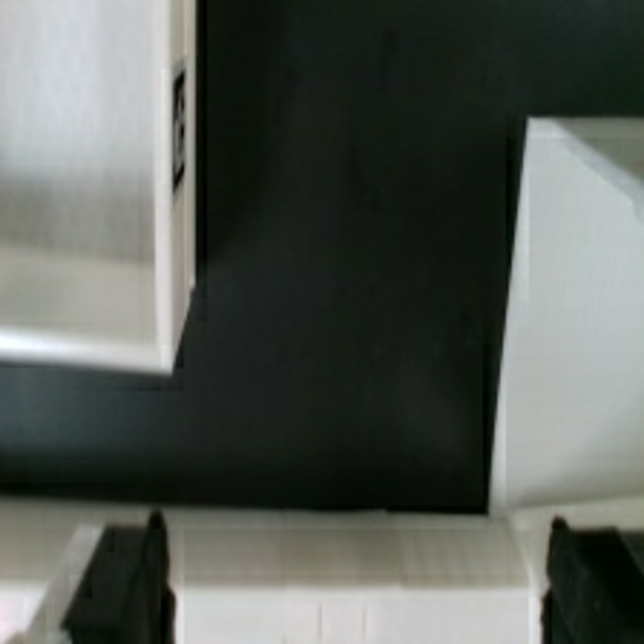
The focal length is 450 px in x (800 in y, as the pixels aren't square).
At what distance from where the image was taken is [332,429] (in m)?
0.217

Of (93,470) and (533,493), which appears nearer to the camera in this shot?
(93,470)

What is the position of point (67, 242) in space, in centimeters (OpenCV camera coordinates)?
(-10.4, -1.7, 18.3)

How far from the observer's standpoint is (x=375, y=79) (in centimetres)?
18.1

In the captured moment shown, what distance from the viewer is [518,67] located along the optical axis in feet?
0.607

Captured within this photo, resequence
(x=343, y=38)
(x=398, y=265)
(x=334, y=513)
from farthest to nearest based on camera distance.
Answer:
1. (x=334, y=513)
2. (x=398, y=265)
3. (x=343, y=38)

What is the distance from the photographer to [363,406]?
8.48 inches

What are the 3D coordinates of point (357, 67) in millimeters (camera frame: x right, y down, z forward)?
(12, -55, 179)

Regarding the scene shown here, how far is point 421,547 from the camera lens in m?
0.217

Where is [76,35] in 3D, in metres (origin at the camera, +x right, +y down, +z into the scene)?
(-0.092, -0.058, 0.167)

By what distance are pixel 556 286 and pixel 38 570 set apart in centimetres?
23.6

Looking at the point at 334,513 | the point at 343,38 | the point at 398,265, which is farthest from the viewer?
the point at 334,513

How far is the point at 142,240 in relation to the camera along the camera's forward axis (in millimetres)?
185

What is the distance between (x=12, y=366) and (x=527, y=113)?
22.6 cm

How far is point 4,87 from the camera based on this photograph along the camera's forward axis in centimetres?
16.9

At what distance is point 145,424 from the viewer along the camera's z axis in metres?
0.207

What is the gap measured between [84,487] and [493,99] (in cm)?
20.5

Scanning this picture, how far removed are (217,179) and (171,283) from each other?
0.042 meters

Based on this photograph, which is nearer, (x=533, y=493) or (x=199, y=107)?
(x=199, y=107)

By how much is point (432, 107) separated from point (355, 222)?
0.041 m

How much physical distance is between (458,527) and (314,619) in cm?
7.8

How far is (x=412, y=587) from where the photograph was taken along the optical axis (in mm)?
202

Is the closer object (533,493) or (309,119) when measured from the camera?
(309,119)
